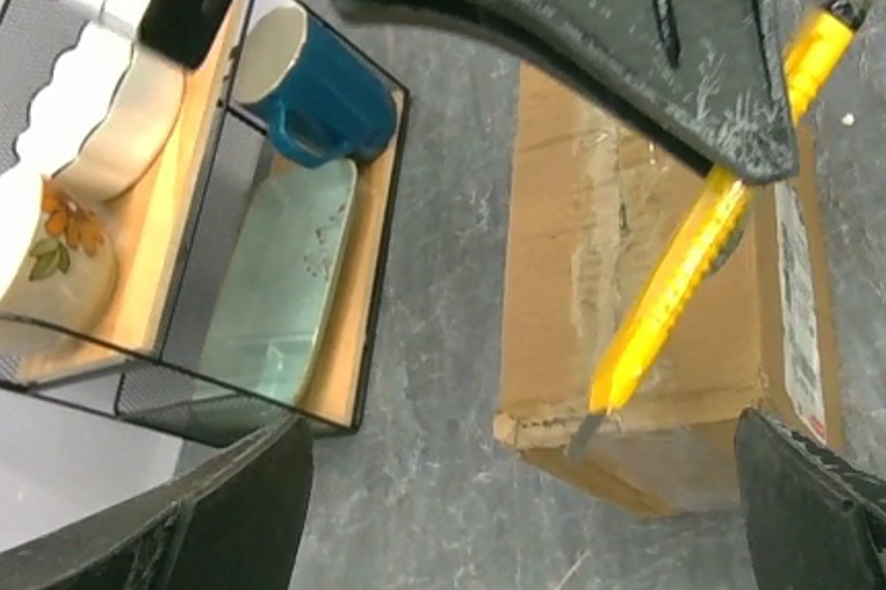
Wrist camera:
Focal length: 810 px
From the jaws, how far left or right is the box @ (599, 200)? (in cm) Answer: Just about 3.0 centimetres right.
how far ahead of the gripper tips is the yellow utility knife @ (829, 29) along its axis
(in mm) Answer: 92 millimetres or so.
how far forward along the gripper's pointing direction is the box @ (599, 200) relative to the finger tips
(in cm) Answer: About 17.9 centimetres.
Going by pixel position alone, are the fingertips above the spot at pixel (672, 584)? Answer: Yes.
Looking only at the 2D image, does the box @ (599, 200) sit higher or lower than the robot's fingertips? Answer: The box @ (599, 200) is higher in the 2D image.
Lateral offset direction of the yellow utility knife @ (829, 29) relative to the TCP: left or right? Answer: right
